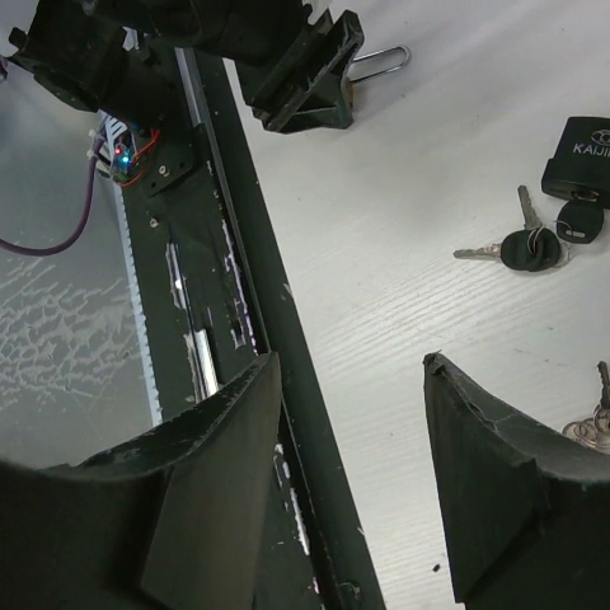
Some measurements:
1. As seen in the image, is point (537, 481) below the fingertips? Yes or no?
Yes.
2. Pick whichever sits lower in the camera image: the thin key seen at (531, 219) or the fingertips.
The fingertips are lower in the camera image.
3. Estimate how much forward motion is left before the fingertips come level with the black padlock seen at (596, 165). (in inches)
About 7 inches.
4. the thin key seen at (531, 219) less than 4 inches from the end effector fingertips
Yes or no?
No
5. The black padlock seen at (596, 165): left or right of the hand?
The answer is right.
